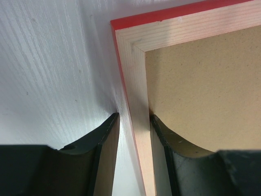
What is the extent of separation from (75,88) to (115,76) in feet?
0.104

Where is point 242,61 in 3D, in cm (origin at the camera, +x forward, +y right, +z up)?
(12.8, 8.9, 3.0)

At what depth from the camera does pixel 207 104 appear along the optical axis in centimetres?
15.4

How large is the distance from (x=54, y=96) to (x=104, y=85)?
0.038 meters

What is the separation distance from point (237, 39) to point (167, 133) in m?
0.085

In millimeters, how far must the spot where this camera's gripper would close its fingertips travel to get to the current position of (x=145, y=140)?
27

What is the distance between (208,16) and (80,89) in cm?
9.7

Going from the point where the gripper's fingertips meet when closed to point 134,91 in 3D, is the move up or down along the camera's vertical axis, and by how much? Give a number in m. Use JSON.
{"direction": "up", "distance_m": 0.024}

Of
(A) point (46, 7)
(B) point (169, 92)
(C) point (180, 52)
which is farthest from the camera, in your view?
(B) point (169, 92)

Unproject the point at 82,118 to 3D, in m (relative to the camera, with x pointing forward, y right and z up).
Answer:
(0.138, -0.043, -0.017)

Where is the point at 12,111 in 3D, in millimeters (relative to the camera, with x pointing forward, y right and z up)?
(117, -89, -10)

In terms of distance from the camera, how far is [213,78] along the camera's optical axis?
0.133 meters

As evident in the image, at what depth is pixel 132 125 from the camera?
139mm

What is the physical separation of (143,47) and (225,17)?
53mm

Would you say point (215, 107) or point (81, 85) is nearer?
point (81, 85)

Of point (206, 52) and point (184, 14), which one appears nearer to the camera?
point (184, 14)

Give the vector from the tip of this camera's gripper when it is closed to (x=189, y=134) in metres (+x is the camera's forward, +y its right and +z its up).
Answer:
(0.032, 0.064, -0.022)

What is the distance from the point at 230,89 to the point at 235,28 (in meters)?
0.061

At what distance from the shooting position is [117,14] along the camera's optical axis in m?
0.091

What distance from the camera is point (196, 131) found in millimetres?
181

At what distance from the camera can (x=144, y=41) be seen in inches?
3.79

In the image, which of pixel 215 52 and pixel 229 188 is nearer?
pixel 229 188

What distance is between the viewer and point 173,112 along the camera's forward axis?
0.150 m

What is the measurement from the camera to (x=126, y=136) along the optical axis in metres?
0.169

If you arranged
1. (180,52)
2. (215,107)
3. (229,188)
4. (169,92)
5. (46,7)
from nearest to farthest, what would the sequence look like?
(229,188) < (46,7) < (180,52) < (169,92) < (215,107)

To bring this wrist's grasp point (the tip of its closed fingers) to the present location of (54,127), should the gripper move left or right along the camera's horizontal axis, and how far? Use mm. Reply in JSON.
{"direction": "left", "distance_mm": 69}

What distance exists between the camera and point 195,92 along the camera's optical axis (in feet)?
0.458
